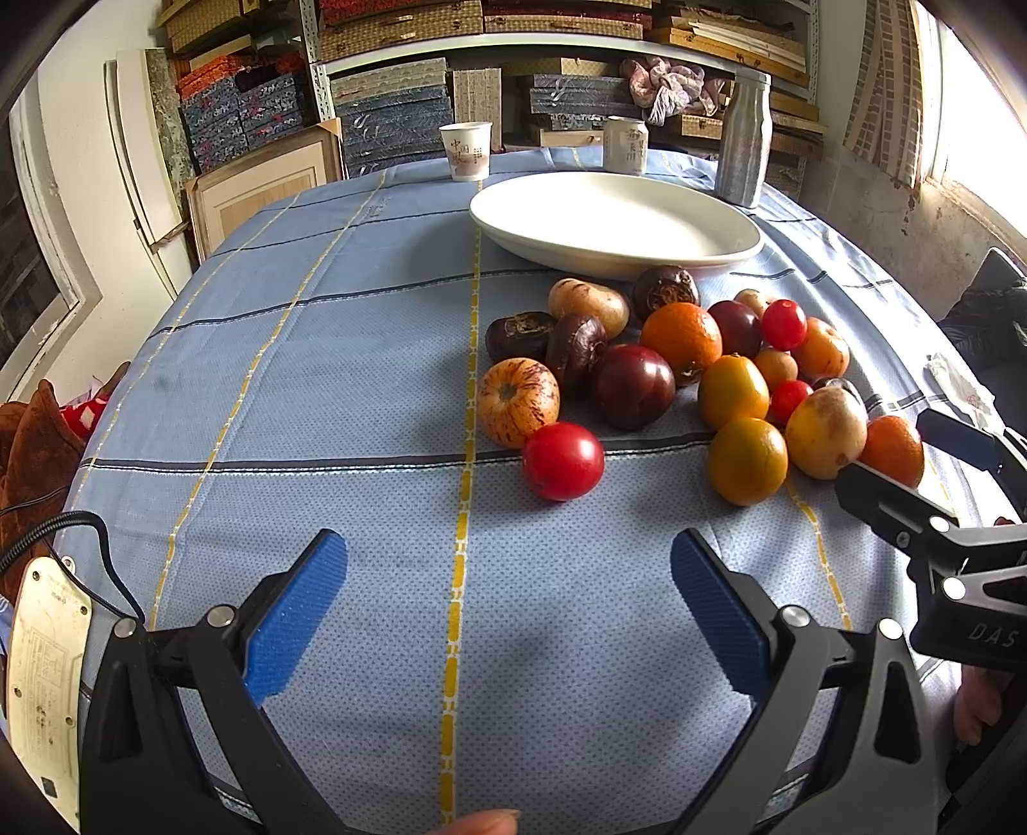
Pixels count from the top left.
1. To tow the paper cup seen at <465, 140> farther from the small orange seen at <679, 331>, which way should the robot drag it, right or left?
Left
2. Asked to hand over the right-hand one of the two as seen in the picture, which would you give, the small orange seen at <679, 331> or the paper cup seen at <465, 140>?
The small orange
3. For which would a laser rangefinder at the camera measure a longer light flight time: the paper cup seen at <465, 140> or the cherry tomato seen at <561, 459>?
The paper cup
